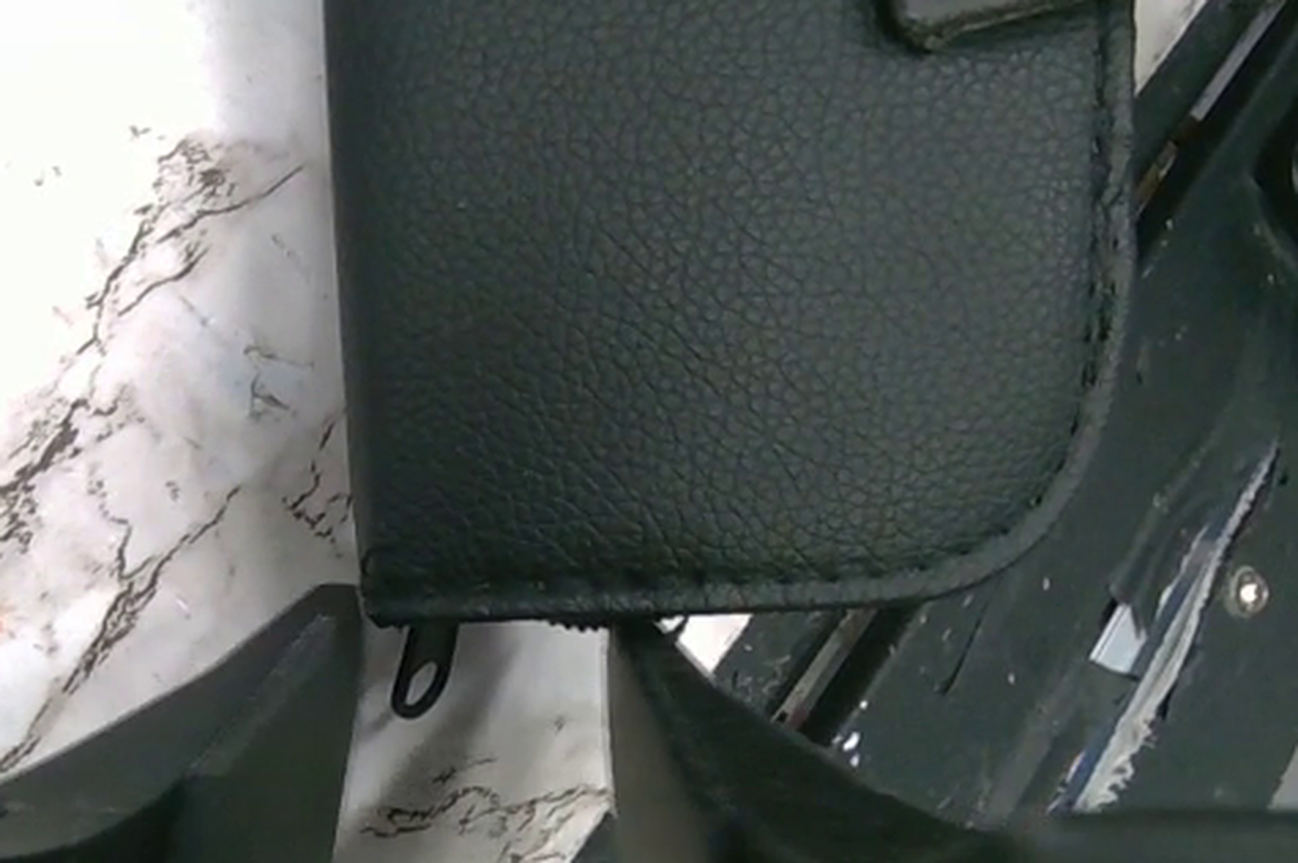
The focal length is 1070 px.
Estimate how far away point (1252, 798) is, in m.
0.258
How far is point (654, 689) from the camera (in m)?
0.108
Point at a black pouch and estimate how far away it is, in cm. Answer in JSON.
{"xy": [733, 288], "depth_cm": 11.7}
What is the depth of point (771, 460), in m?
0.119
